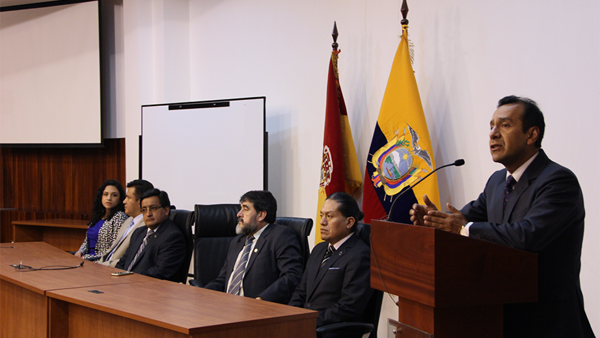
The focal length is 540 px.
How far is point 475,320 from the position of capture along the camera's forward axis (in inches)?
69.4

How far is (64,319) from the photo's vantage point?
2.79m

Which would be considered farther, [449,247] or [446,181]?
[446,181]

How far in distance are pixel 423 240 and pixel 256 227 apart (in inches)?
77.7

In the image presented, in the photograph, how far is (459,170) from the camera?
3594 millimetres

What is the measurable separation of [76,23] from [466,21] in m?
4.91

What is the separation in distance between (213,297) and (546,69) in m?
2.21

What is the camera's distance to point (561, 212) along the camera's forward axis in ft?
5.94

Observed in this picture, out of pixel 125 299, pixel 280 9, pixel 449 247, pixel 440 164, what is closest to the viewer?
pixel 449 247

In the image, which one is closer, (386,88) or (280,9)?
(386,88)

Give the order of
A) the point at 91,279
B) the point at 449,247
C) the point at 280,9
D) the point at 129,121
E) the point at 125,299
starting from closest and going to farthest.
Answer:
the point at 449,247
the point at 125,299
the point at 91,279
the point at 280,9
the point at 129,121

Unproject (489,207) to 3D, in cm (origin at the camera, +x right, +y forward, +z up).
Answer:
(76, 214, -15)

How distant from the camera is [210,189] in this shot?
520 centimetres

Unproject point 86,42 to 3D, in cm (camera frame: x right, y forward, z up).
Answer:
(-256, 647, 152)

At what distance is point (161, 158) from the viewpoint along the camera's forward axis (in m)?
5.48

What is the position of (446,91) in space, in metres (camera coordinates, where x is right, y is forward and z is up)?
(1.01, 3.69, 0.53)

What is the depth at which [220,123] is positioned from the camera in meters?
5.11

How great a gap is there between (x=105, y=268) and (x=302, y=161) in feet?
6.64

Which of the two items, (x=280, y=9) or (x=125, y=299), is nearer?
(x=125, y=299)

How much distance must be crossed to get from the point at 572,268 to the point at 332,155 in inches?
93.3

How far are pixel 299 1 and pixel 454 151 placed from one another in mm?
2215

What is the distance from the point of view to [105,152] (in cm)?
671

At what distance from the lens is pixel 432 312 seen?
1.71m
